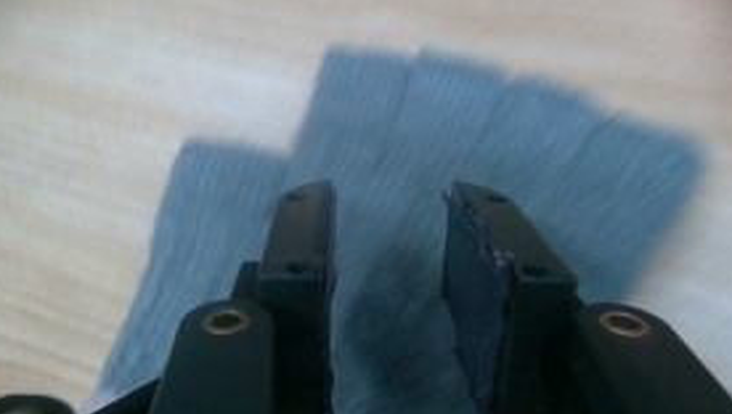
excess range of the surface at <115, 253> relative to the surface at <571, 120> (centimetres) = 2.5
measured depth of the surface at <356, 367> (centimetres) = 9.9
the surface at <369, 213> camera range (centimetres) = 11.5
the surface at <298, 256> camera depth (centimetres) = 7.7
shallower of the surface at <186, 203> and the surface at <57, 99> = surface at <186, 203>
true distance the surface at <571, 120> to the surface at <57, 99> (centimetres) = 14.7
